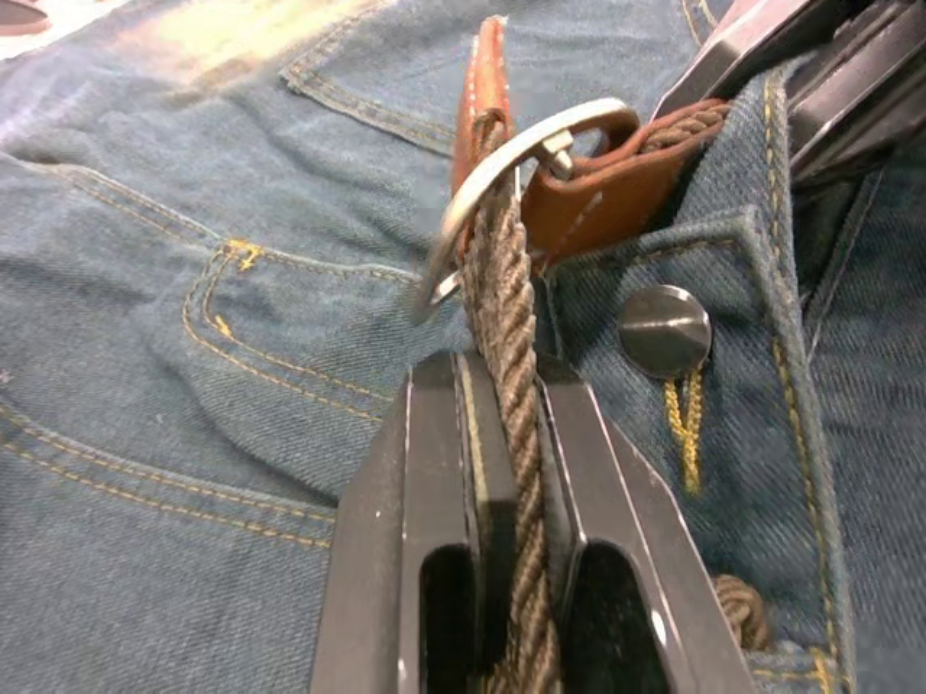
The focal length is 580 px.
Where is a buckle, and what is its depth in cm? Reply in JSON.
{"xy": [498, 181], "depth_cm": 8.0}
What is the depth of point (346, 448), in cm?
10.8
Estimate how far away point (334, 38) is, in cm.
22.5
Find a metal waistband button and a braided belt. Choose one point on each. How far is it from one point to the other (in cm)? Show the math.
Metal waistband button: at (664, 328), depth ≈ 9.5 cm
Braided belt: at (504, 311), depth ≈ 7.4 cm
Difference in the image plane ≈ 2.8 cm
Depth difference = 9.5 - 7.4 = 2.1 cm
Distance = sqrt(difference in the image plane^2 + depth difference^2) = sqrt(2.8^2 + 2.1^2) = 3.5 cm
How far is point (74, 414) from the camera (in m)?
0.131
